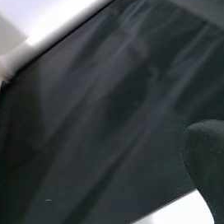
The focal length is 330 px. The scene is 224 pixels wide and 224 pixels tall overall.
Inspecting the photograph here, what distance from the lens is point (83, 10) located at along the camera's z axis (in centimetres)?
60.0

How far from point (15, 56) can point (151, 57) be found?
32.5 centimetres

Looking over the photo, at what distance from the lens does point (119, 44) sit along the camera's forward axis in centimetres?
44.4

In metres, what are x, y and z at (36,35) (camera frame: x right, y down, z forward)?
(-0.140, -0.142, 0.603)

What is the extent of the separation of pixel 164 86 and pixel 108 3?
13.75 inches

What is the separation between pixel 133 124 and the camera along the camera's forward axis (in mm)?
295

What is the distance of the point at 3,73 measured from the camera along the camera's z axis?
23.55 inches

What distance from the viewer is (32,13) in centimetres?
58.8

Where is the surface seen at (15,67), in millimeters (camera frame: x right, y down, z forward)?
(-182, -85, 609)

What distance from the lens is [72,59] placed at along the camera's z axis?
506 mm

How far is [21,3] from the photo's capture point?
57.8 cm

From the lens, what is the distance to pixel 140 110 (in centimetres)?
30.5

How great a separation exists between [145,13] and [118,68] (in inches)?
4.79

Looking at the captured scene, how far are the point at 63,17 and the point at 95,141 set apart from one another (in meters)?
0.360

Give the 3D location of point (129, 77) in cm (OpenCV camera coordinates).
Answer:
(1.8, -3.7, 36.3)

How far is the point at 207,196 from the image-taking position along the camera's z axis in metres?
0.096

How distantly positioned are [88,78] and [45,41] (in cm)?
22.0
